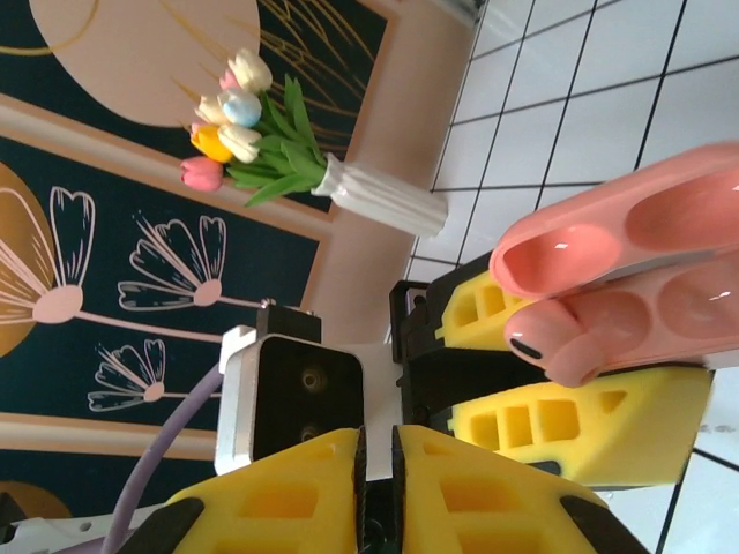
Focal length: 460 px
The real width of the salmon-pink earbud is roughly 14 millimetres.
Based on the photo, the length of the salmon-pink earbud is estimated at 21 millimetres.
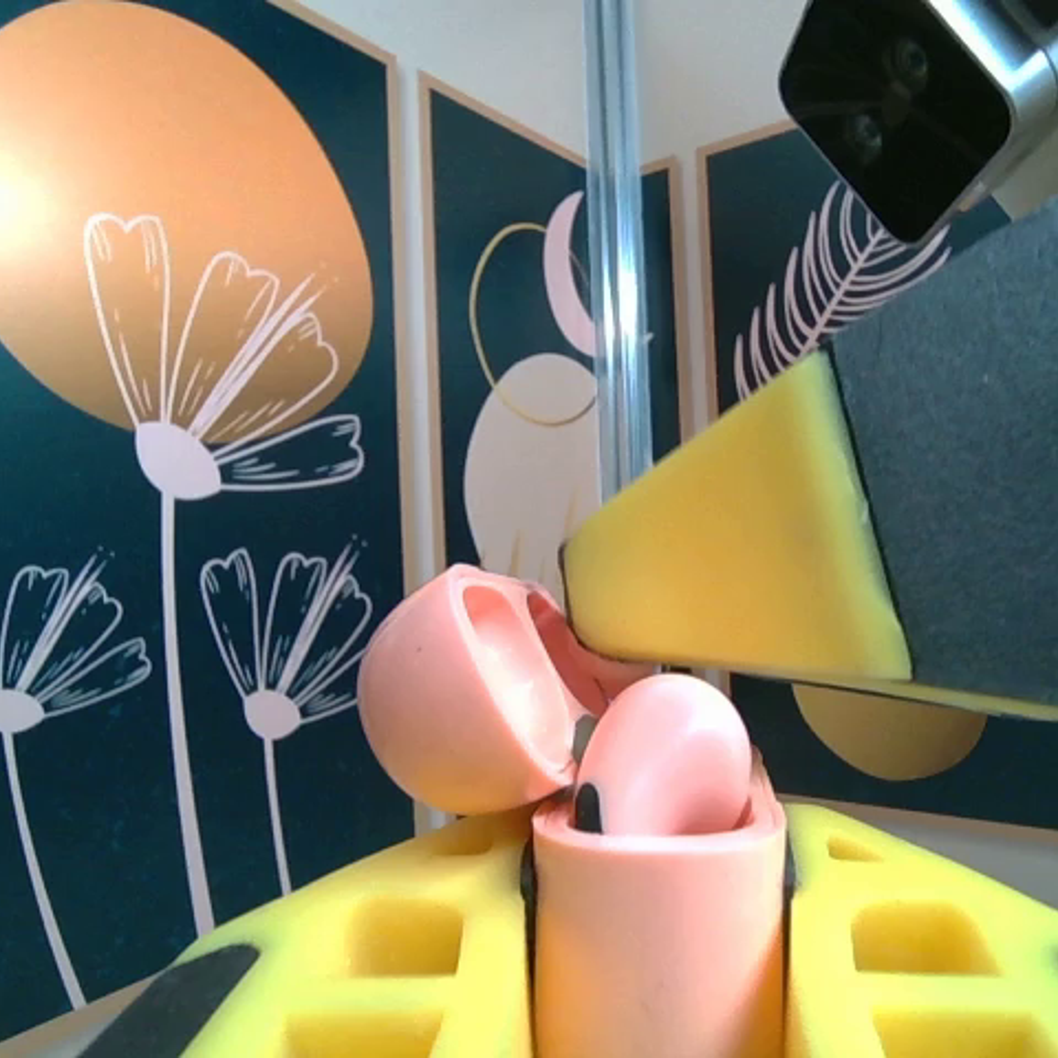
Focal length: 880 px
The real width of the salmon-pink charging case near (479, 682) is roughly 21 millimetres.
